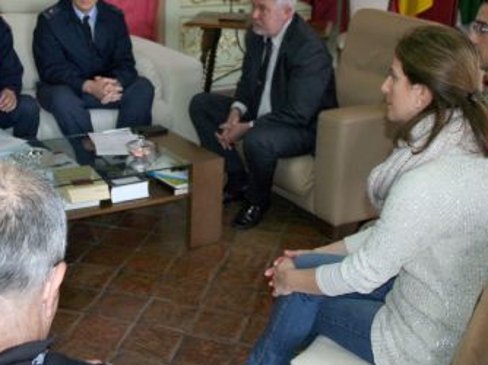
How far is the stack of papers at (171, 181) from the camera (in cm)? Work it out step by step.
Opposite edges: (148, 173), (188, 171)
True size ≈ 15.9 cm
Apparent size = √((188 - 148)² + (173 - 171)²) = 40 px
Focal length ≈ 790 px
Depth = focal length × true size / apparent size = 790 × 15.9 / 40 = 314.0 cm
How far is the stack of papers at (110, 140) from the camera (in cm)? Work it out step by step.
Opposite edges: (89, 140), (138, 136)
True size ≈ 20.4 cm
Apparent size = √((138 - 89)² + (140 - 136)²) = 49 px
Depth = focal length × true size / apparent size = 790 × 20.4 / 49 = 328.9 cm
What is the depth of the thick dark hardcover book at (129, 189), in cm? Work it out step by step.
Opposite edges: (110, 192), (149, 185)
True size ≈ 14.7 cm
Apparent size = √((149 - 110)² + (192 - 185)²) = 40 px
Depth = focal length × true size / apparent size = 790 × 14.7 / 40 = 290.3 cm
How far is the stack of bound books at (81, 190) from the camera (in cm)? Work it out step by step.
Opposite edges: (56, 187), (108, 187)
True size ≈ 18.8 cm
Apparent size = 108 - 56 = 52 px
Depth = focal length × true size / apparent size = 790 × 18.8 / 52 = 285.6 cm
